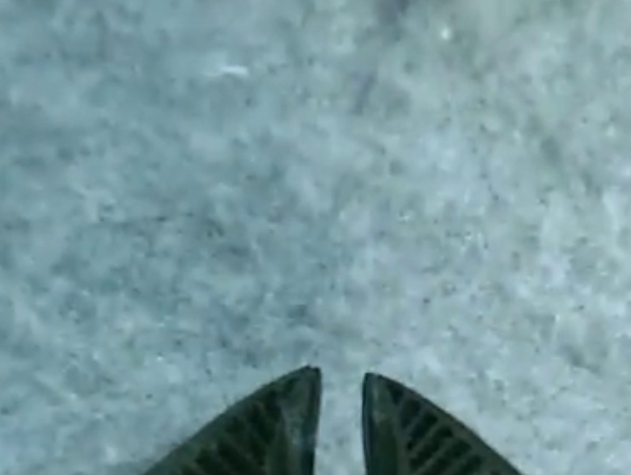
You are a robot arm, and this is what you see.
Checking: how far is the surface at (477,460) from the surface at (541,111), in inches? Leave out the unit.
2.6

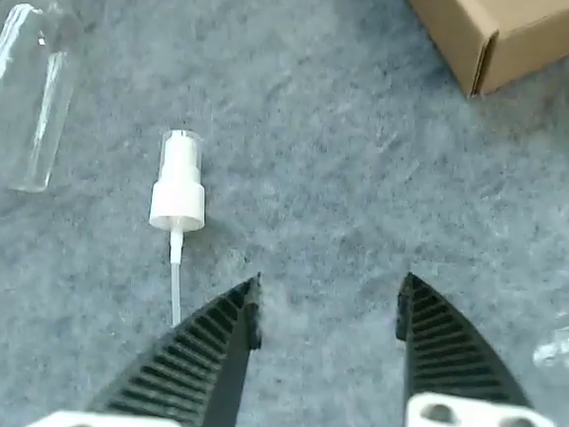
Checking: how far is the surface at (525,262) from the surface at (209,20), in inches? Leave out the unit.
7.0

